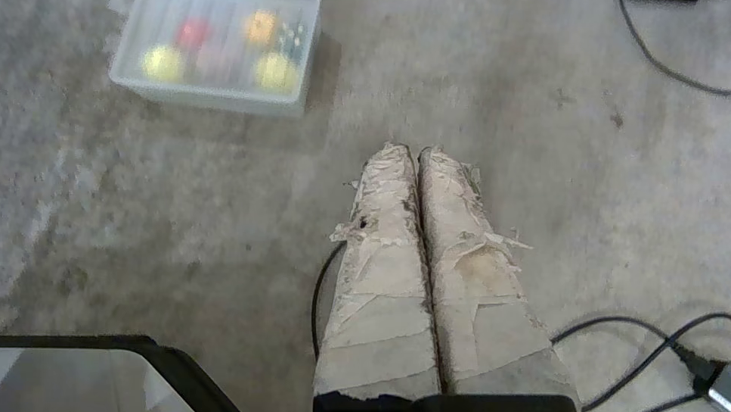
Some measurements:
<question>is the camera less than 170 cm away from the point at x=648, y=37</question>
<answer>Yes.</answer>
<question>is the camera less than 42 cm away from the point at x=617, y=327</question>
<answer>No.</answer>
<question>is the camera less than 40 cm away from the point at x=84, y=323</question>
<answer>No.</answer>
